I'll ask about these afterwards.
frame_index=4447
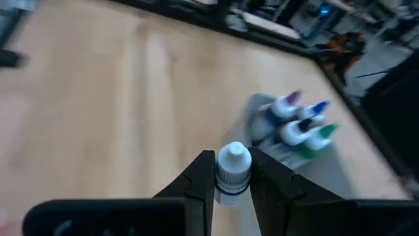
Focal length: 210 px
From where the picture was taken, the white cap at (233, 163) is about 9.1 centimeters away.
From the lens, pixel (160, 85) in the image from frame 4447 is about 35.1 centimeters away.
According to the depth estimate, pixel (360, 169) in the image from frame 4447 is 43.4 centimeters from the camera.
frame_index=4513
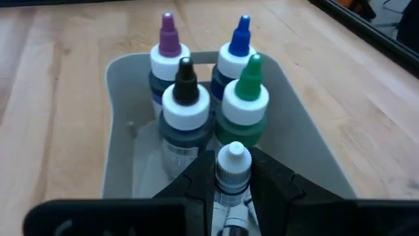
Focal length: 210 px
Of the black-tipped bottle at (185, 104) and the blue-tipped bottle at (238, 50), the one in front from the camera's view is the black-tipped bottle.
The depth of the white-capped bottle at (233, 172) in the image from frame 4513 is 8.9 centimeters.
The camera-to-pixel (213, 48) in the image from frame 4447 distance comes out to 48.9 centimeters.
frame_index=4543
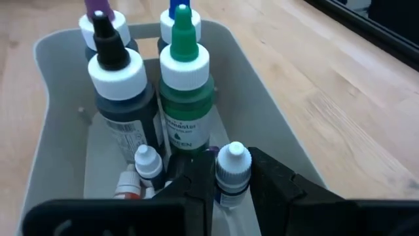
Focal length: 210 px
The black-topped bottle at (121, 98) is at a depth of 11.1 centimeters.
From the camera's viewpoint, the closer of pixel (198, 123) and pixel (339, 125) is pixel (198, 123).
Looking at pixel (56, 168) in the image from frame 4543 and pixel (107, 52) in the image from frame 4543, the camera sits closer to pixel (107, 52) in the image from frame 4543.
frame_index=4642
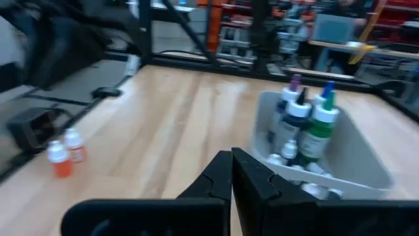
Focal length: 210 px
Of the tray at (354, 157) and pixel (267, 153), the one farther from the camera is pixel (267, 153).
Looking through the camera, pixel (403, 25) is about 314.9 centimeters away.
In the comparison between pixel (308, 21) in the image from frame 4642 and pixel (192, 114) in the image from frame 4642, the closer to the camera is pixel (192, 114) in the image from frame 4642.
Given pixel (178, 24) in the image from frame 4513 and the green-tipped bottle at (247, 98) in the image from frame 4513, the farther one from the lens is pixel (178, 24) in the image from frame 4513.
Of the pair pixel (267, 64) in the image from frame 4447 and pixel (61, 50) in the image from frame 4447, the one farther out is pixel (267, 64) in the image from frame 4447.
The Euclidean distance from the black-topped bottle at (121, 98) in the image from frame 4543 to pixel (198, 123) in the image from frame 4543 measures 4.8 centimeters.
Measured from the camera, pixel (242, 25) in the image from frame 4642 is 205.5 centimeters away.
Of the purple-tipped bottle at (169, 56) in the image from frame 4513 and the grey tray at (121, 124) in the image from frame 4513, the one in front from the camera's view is the purple-tipped bottle.
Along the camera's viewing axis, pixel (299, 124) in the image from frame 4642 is 29.3 centimeters out.
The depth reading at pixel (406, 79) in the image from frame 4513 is 31.9 centimeters.
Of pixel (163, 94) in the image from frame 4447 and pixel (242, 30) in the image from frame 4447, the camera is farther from pixel (242, 30) in the image from frame 4447.
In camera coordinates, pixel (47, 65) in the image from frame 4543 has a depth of 14.4 centimeters.
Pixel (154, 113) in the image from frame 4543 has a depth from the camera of 13.0 centimeters.
